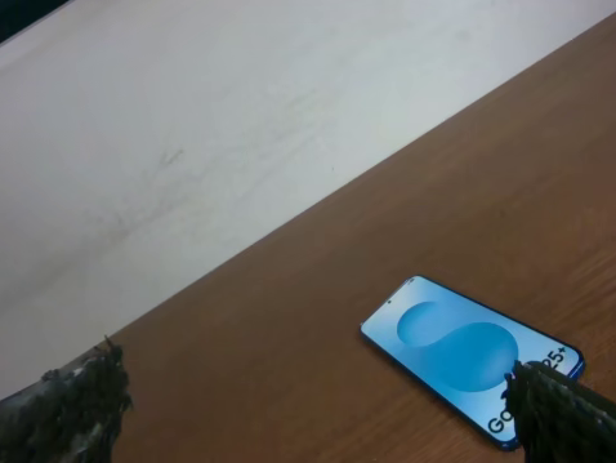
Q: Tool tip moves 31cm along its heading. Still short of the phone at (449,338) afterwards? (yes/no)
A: No
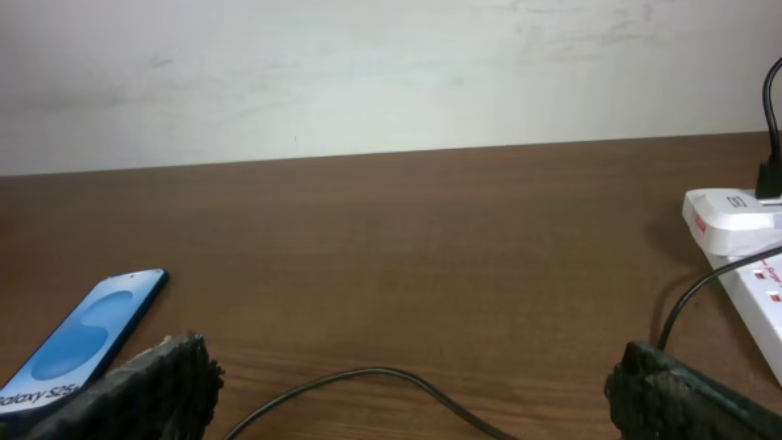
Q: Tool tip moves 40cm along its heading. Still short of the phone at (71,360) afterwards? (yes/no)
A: No
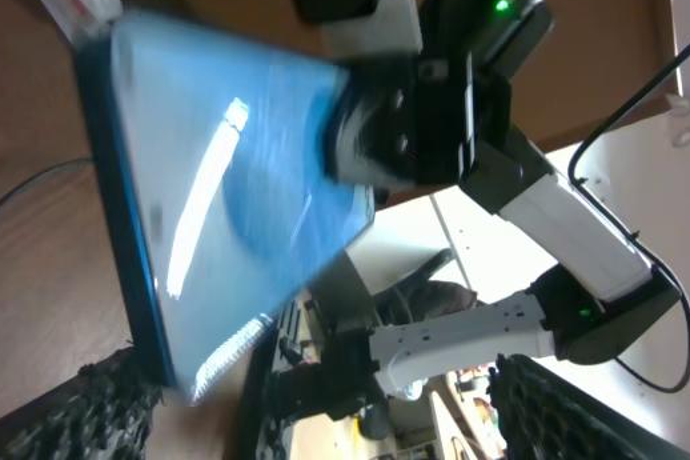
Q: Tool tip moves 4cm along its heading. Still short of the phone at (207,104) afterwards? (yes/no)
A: No
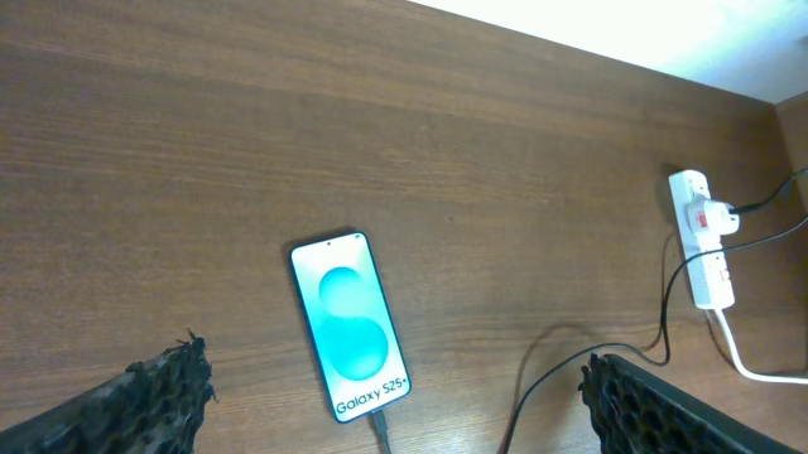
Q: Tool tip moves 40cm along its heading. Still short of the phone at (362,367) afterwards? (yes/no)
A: No
